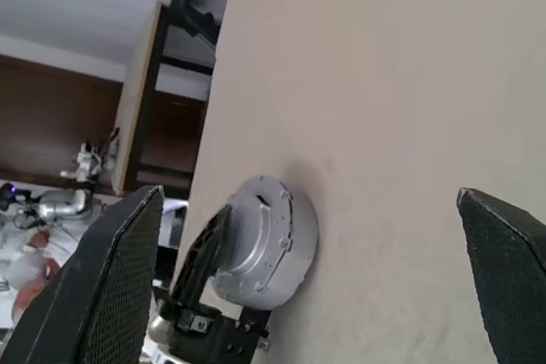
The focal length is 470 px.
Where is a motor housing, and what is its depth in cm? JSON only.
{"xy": [266, 240], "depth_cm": 30.7}
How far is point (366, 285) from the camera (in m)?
0.252
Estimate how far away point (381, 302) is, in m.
0.236
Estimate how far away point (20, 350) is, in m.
0.061
